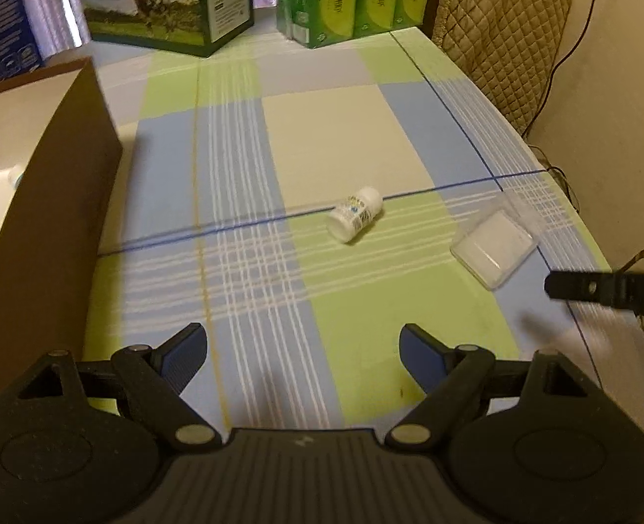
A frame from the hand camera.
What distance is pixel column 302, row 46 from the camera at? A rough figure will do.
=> 458mm.
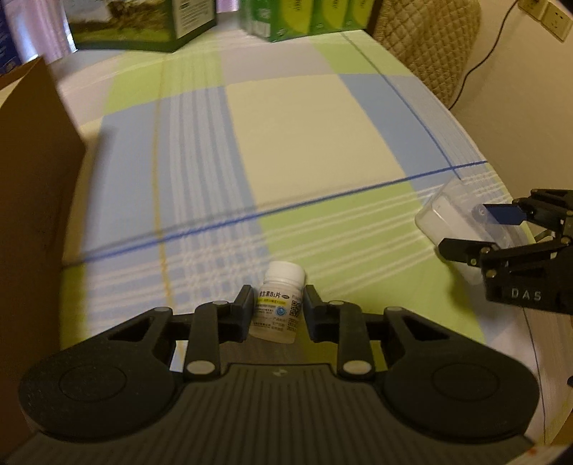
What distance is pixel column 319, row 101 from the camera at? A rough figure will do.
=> 270mm.
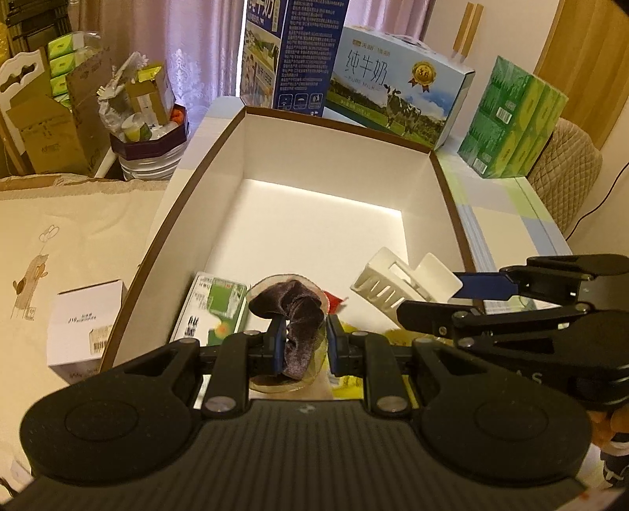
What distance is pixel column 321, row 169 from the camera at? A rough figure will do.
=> 385mm.
